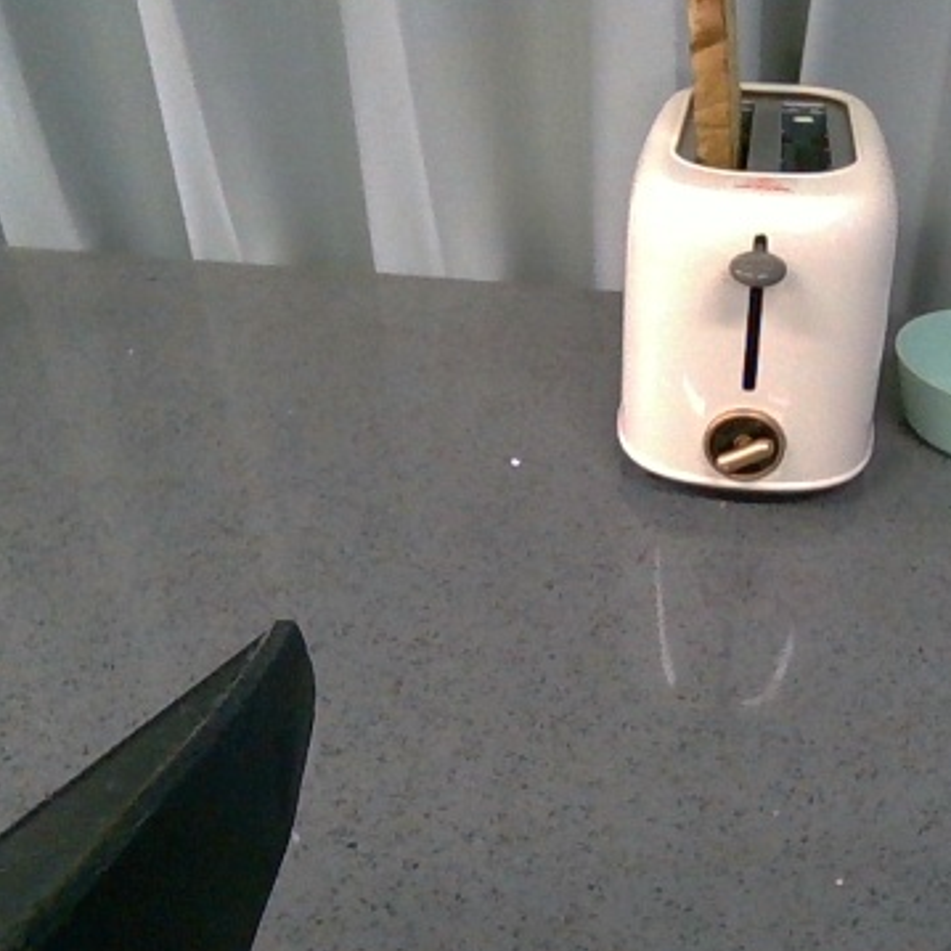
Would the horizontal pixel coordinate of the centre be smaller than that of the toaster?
Yes

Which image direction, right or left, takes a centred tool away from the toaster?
Left

